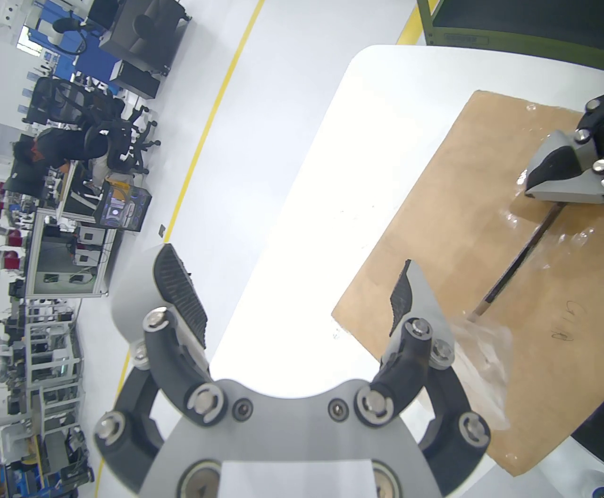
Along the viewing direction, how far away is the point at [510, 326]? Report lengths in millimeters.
About 193 millimeters
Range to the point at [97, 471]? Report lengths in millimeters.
About 2947 millimeters
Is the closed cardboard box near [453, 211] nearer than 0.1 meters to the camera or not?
No
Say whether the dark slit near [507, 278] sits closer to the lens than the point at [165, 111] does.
Yes
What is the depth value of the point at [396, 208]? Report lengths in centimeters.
About 42.2 centimeters
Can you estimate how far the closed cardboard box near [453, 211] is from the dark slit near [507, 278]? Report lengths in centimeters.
About 8.0 centimeters
